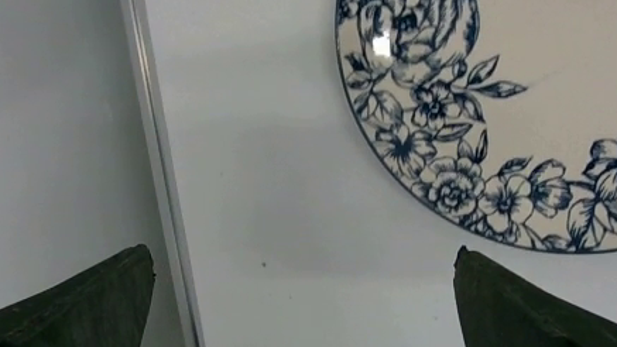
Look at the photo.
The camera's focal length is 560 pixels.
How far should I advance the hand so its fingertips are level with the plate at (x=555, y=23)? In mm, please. 148 millimeters.
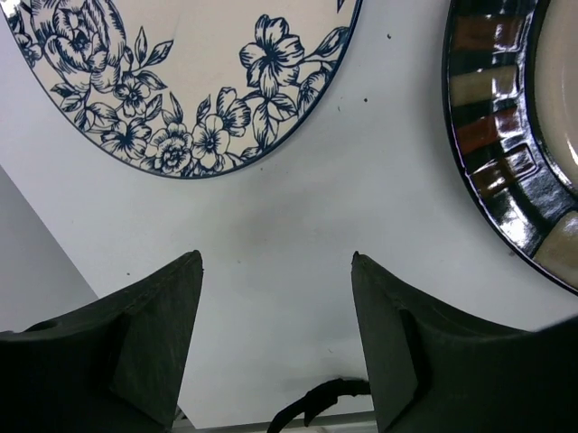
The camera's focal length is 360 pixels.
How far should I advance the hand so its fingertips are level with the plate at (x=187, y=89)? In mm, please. 106 millimeters.
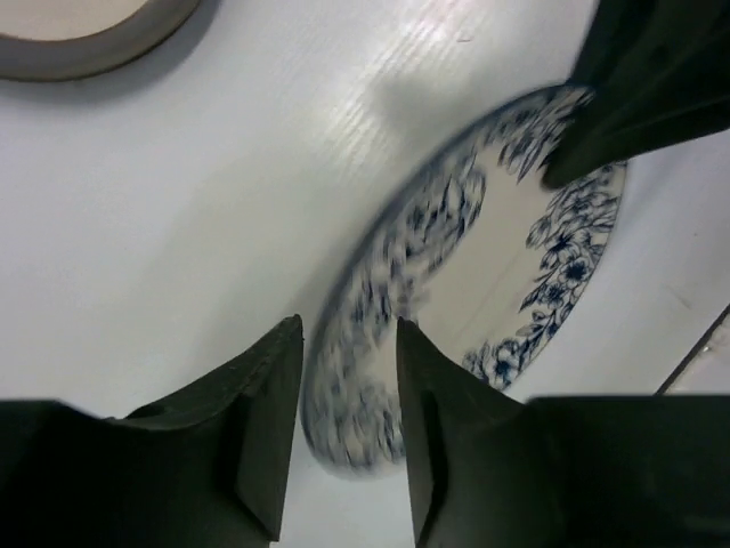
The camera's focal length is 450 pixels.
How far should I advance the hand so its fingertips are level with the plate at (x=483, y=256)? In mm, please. 72 millimeters.
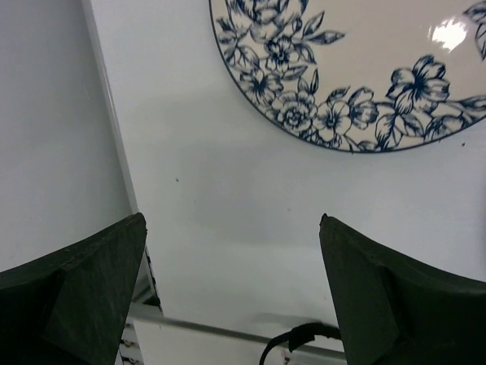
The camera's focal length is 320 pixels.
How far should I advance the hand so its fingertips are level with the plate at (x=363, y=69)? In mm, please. 118 millimeters.
